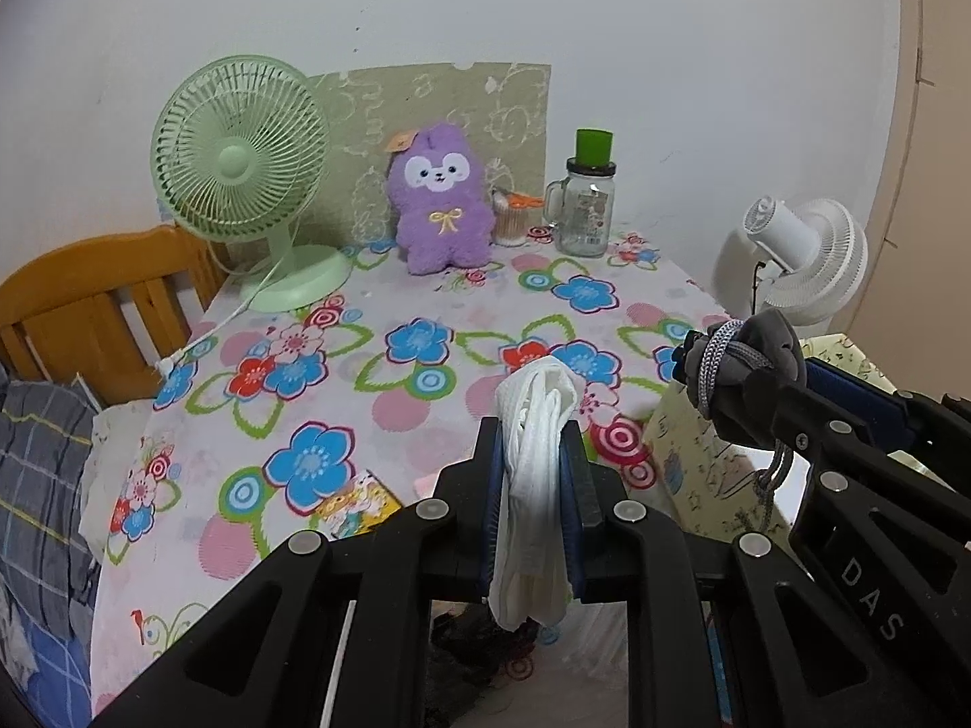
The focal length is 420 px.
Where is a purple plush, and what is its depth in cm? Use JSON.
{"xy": [435, 181], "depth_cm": 53.1}
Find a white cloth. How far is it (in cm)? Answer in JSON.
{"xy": [537, 398], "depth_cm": 10.9}
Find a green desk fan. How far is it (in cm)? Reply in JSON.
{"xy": [241, 139], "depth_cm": 31.4}
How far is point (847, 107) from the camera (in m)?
0.725
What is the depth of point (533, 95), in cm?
59.1
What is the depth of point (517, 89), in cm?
57.9
